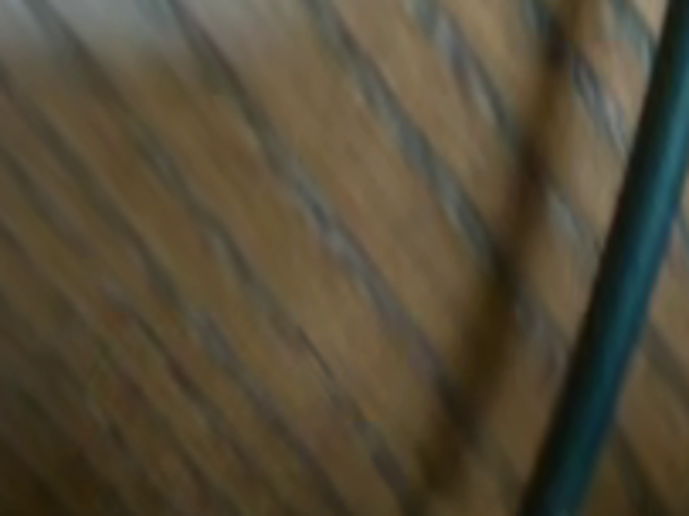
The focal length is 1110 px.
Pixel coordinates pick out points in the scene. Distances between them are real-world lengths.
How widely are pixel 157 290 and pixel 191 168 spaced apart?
0.010m

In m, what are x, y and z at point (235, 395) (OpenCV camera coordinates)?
(-0.008, 0.011, 0.089)

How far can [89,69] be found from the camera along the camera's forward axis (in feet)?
0.264

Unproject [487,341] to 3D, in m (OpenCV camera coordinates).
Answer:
(0.011, 0.006, 0.084)

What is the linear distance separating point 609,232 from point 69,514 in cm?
5.0

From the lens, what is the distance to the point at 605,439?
86 millimetres

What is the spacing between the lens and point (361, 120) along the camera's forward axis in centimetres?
7.9

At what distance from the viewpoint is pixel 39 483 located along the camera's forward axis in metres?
0.094

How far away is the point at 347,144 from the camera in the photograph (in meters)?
0.080

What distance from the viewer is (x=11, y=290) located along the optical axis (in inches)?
3.45

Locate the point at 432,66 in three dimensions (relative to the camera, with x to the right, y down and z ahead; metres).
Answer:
(0.006, -0.013, 0.077)

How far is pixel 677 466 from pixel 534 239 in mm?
23

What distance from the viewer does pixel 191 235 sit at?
0.084 meters

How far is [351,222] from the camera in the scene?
0.269 ft

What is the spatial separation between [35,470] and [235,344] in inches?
0.82

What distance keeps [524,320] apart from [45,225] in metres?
0.036

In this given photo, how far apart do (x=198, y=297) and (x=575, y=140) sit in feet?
0.101

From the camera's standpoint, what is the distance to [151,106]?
81 mm
